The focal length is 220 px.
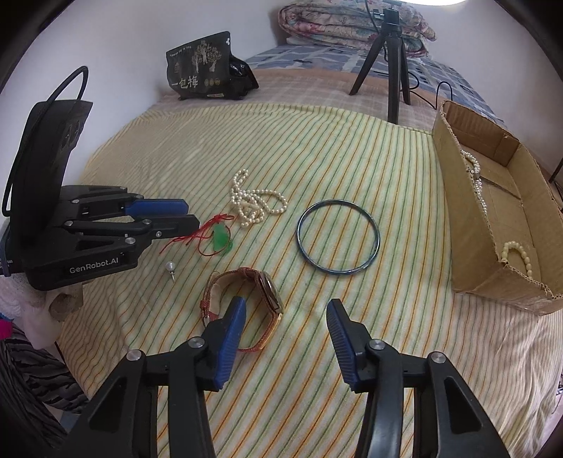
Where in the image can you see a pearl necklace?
(252,204)

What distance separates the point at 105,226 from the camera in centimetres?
10.4

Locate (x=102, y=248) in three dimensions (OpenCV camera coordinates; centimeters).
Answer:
(-10.4, 0.2, 9.2)

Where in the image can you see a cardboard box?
[472,254]

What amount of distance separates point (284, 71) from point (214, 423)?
640 millimetres

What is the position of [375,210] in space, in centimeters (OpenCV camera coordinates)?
(8.2, -3.0, 18.0)

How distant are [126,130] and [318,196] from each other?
19.55 inches

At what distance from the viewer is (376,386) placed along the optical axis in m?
0.054

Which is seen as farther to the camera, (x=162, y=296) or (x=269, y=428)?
(x=162, y=296)

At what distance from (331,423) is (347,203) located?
177 mm

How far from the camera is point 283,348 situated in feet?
0.449

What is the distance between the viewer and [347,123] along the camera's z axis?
0.828 feet

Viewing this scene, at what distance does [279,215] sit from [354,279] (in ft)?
0.276

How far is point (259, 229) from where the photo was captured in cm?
18.5

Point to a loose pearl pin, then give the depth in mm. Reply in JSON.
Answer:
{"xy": [170, 265], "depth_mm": 172}

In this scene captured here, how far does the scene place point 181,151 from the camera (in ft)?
0.874

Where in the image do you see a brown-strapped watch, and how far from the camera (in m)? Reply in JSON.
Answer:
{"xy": [269, 288], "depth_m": 0.138}

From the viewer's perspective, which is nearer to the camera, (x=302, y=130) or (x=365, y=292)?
(x=365, y=292)

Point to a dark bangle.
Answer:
(337, 271)

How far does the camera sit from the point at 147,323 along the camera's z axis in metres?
0.153

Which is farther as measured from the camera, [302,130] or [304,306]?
[302,130]

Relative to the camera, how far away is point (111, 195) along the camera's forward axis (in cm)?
13.8
